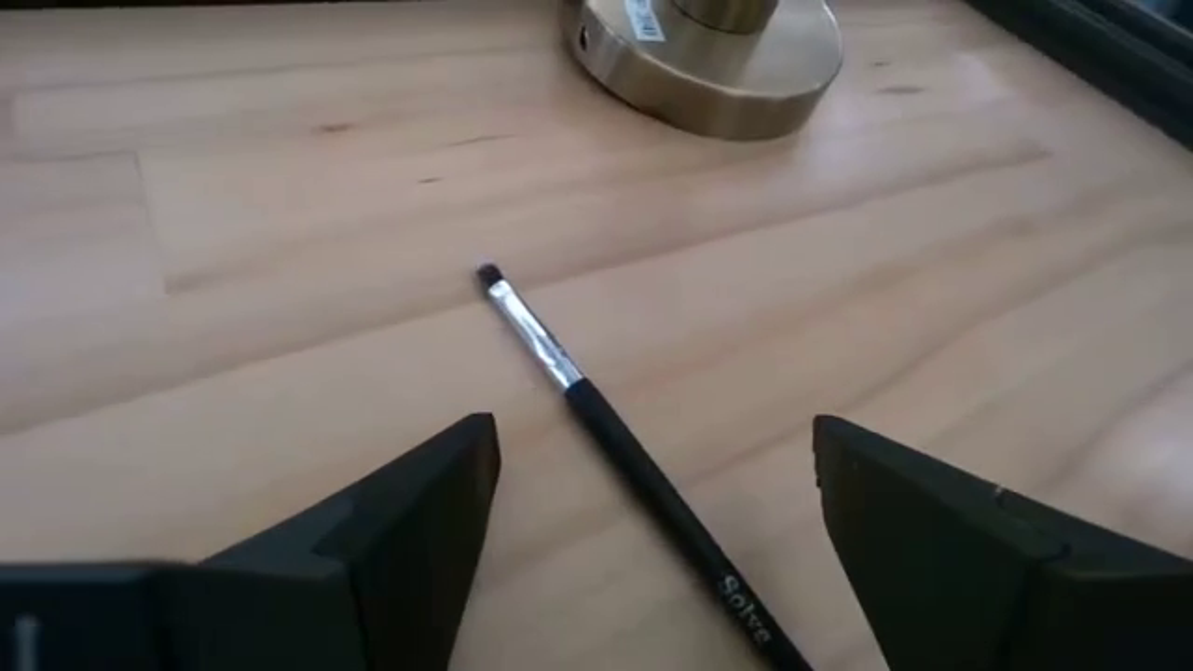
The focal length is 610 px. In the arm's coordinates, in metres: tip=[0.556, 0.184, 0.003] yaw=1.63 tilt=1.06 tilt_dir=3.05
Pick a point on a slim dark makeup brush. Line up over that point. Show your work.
Slim dark makeup brush: at (616, 438)
Spot straight below the gripper: (656, 448)
Offset right in the picture ≈ -0.008 m
Offset up in the picture ≈ 0.000 m
Picture right, in the arm's axes = (cos(yaw), sin(yaw)) = (cos(1.63), sin(1.63)) = (-0.059, 0.998)
Picture up, in the arm's axes = (-sin(yaw), cos(yaw)) = (-0.998, -0.059)
Move = offset right × picture right + offset up × picture up = -0.008 × (-0.059, 0.998) + 0.000 × (-0.998, -0.059) = (0.000, -0.008) m
New position = tip + move = (0.556, 0.184) + (0.000, -0.008) = (0.556, 0.176) m
Distance to move = √(0.000² + (-0.008)²) = 0.008 m
Lined up before moving (within 0.02 m)? 0.008 < 0.02, so yes
